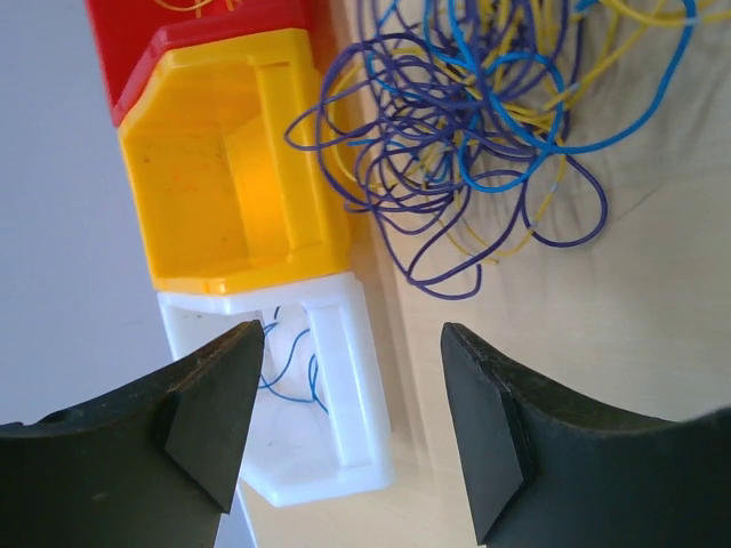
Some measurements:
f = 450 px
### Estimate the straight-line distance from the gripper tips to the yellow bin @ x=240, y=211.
around 24.8 centimetres

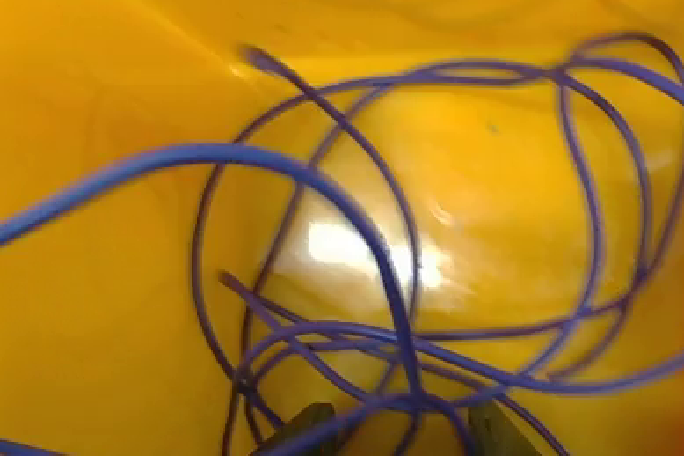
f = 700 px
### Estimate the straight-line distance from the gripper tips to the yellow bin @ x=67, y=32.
around 9.2 centimetres

